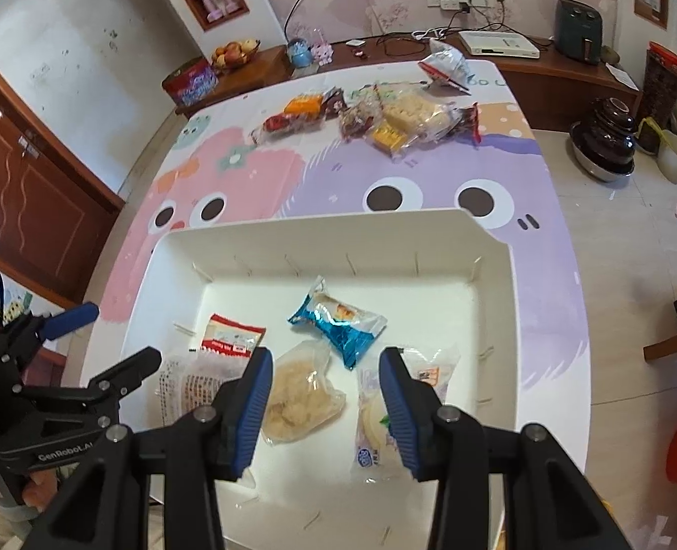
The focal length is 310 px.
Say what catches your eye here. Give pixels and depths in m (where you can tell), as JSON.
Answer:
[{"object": "white box", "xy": [499, 44], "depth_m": 0.885}, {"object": "air fryer", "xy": [577, 29]}, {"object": "crumbly bag", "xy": [299, 397], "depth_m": 0.225}]

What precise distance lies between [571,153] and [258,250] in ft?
4.869

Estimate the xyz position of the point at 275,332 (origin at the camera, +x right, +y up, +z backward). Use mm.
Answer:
(-61, -56, -292)

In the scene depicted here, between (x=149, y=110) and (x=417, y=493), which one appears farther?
(x=149, y=110)

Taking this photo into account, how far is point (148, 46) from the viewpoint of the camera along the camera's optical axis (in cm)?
172.6

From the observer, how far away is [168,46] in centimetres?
193.6

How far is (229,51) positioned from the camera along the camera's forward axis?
107.3 centimetres

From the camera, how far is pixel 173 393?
0.229 m

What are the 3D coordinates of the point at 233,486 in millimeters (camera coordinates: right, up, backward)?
(-97, -201, -228)

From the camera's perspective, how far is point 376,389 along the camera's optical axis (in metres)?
0.238

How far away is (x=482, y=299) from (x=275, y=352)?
0.640 ft

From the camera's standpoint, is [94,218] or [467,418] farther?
[94,218]

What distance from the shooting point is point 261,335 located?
0.292 meters

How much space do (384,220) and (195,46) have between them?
3.438m

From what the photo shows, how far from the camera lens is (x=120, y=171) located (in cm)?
183.2

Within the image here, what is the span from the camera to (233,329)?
0.300 meters

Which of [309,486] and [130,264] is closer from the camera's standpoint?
[309,486]

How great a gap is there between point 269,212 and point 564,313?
345mm
